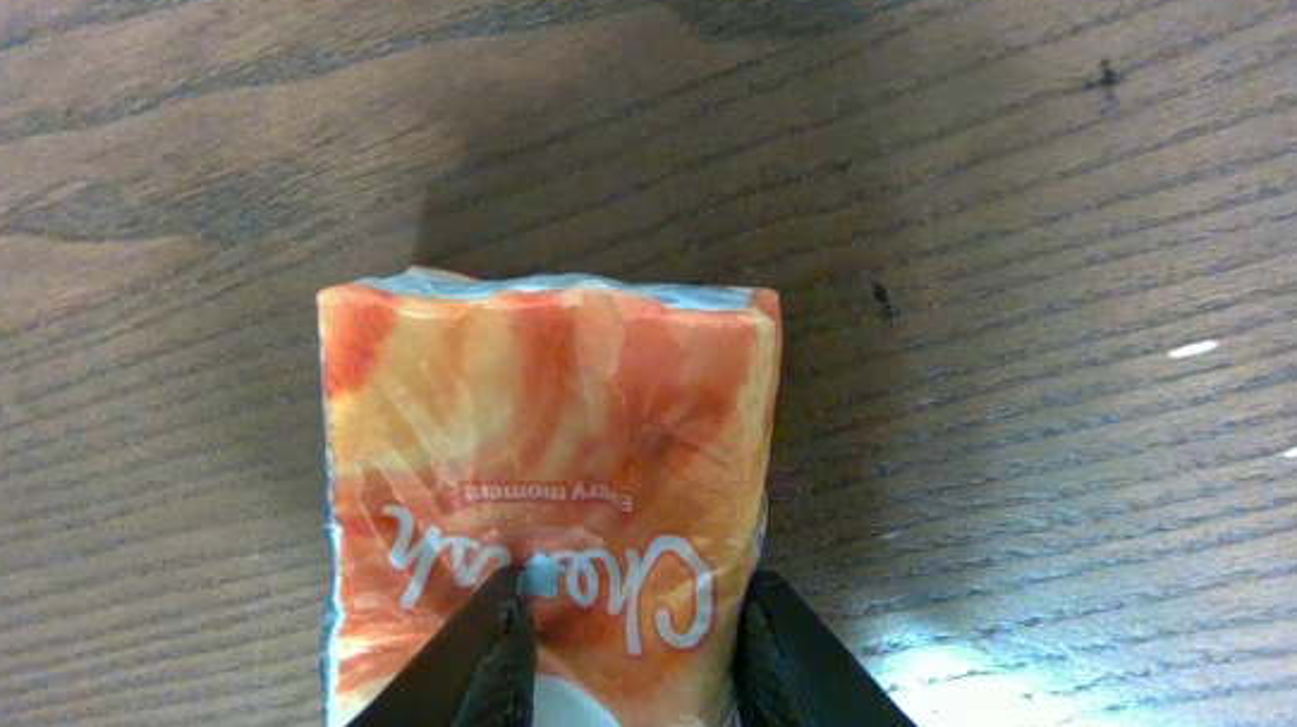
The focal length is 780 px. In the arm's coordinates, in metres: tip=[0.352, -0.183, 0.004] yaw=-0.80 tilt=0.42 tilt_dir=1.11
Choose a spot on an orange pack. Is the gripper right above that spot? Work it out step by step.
Orange pack: pixel (551, 400)
Going straight down, the gripper lands at: (620, 612)
Error right in the picture ≈ -0.007 m
Error up in the picture ≈ 0.027 m
Picture right, in the arm's axes = (cos(yaw), sin(yaw)) = (cos(-0.80), sin(-0.80)) = (0.697, -0.717)
Picture up, in the arm's axes = (-sin(yaw), cos(yaw)) = (0.717, 0.697)
Move = error right · picture right + error up · picture up = -0.007 · (0.697, -0.717) + 0.027 · (0.717, 0.697) = (0.014, 0.024) m
Goal = tip + move = (0.352, -0.183) + (0.014, 0.024) = (0.366, -0.159) m
Length of the move = √(0.014² + 0.024²) = 0.028 m
Lined up (within 0.02 m)? 0.028 ≥ 0.02, so no
